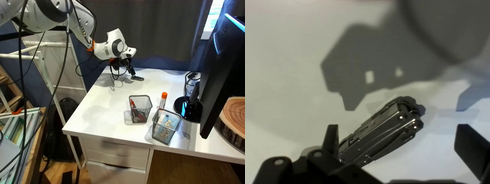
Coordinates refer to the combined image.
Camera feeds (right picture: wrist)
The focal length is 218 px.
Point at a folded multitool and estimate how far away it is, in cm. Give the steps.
Location: (381, 136)
Edge pixels: (369, 118), (394, 149)
Size in the image = √((394 - 369)² + (149 - 118)²) = 40 px
Real size ≈ 3.4 cm
Depth = focal length × real size / size in the image = 218 × 3.4 / 40 = 18.5 cm
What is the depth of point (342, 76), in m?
0.162
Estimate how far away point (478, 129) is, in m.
0.202
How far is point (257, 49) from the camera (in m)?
0.147
